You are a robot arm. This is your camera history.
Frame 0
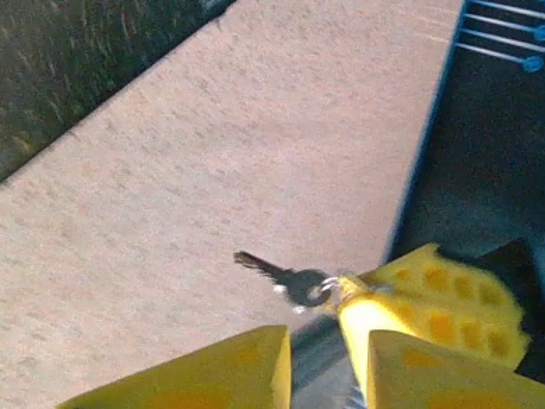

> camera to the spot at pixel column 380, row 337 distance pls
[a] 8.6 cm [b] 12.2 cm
a
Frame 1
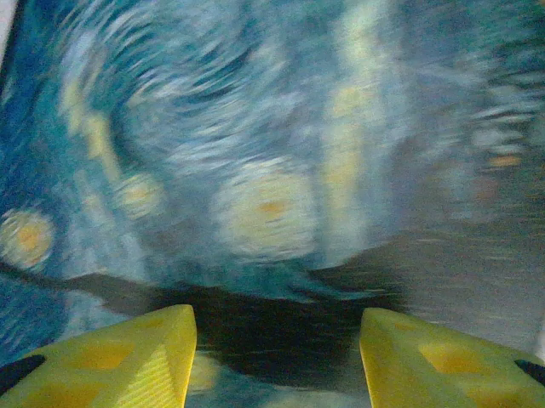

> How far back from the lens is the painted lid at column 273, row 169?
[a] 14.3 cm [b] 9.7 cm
b
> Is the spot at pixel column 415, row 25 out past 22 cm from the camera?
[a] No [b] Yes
a
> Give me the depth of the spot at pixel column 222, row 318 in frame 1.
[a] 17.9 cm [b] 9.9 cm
b
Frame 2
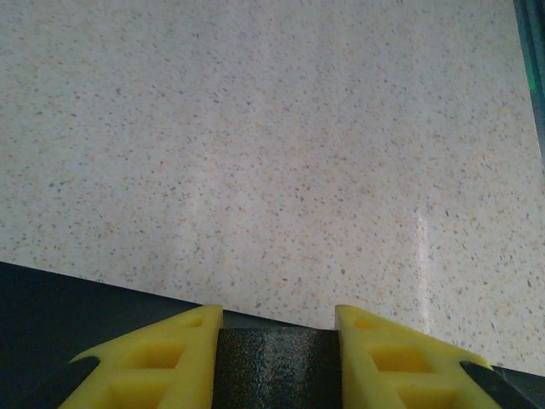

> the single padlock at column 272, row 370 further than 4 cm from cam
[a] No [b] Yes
b
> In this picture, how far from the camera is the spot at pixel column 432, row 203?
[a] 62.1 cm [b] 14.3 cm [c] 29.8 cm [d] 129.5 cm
c
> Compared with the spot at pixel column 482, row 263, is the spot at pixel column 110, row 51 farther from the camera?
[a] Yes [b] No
a
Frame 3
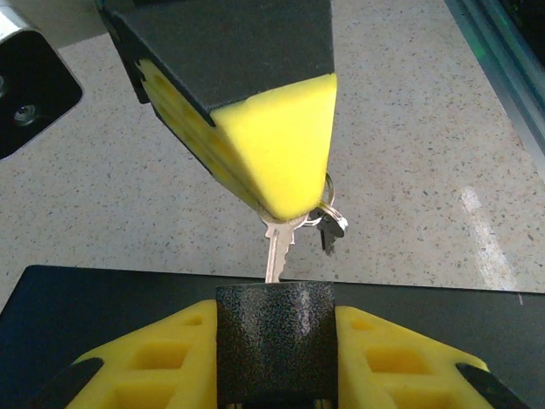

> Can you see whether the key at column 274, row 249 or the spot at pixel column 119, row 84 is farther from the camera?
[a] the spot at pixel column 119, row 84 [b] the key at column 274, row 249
a
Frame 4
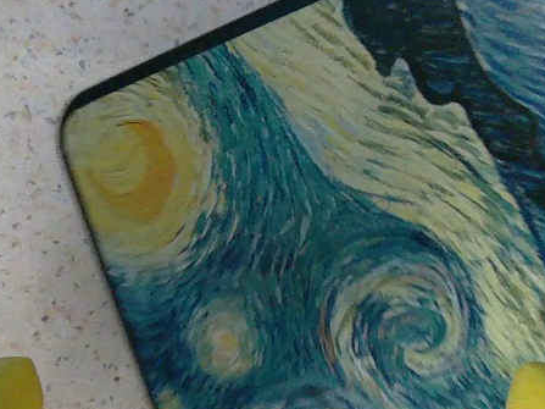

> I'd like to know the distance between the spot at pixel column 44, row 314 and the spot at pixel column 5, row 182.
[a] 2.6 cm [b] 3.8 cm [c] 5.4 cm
c
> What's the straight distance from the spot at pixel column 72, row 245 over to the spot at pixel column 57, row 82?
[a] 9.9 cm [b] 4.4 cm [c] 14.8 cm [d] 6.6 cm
d
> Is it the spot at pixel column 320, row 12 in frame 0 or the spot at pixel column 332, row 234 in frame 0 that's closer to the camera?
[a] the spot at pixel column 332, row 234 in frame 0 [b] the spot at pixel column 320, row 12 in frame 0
b
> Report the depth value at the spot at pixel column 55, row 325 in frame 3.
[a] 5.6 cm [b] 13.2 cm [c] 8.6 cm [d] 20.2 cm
b
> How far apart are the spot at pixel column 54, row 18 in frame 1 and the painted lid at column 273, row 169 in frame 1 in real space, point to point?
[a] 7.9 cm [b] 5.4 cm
a
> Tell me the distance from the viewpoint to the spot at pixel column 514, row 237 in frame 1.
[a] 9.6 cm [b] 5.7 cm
a
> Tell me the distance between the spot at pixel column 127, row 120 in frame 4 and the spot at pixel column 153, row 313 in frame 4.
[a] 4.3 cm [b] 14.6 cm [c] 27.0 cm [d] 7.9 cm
d
